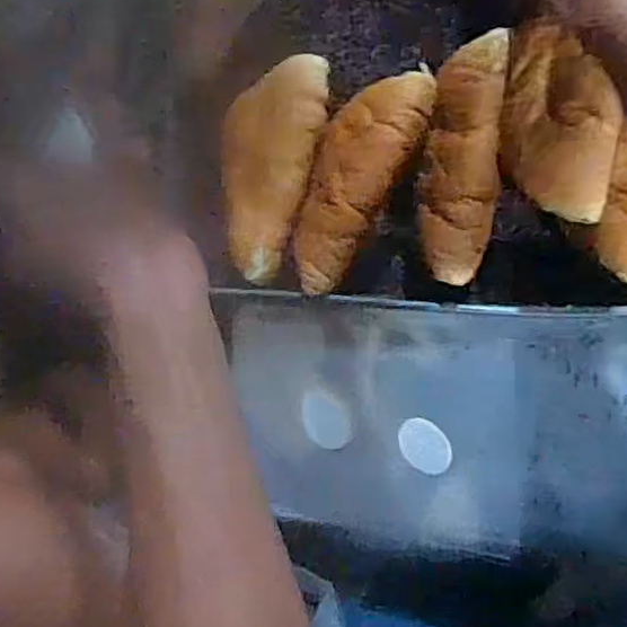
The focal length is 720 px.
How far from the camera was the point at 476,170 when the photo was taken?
16.77 inches

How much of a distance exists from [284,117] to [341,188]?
6.2 cm

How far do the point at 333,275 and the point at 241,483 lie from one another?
166 mm

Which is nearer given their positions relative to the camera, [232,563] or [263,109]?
[232,563]

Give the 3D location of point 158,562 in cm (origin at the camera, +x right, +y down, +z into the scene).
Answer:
(-6.6, 10.5, 30.6)

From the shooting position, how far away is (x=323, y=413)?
1.641 feet

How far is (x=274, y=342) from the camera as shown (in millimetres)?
524

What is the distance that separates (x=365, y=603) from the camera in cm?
47.5

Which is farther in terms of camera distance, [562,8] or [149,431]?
[562,8]

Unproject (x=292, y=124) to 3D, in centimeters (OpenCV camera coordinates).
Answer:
(-1.3, -12.0, 45.4)

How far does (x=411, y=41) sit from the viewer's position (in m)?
0.49

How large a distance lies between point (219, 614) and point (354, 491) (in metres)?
0.22

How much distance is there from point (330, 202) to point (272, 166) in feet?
0.16

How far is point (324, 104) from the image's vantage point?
456mm

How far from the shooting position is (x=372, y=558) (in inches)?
19.49

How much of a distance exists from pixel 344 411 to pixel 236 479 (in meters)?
0.18

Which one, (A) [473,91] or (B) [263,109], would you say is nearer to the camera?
(A) [473,91]

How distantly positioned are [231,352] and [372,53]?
23.1 cm

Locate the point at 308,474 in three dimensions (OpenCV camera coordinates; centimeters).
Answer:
(-0.4, 11.4, 51.5)

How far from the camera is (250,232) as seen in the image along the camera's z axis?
463mm

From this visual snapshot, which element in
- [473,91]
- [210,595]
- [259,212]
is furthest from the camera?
[259,212]

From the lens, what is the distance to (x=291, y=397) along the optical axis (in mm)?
524

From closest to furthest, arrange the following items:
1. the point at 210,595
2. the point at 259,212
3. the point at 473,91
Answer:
the point at 210,595
the point at 473,91
the point at 259,212
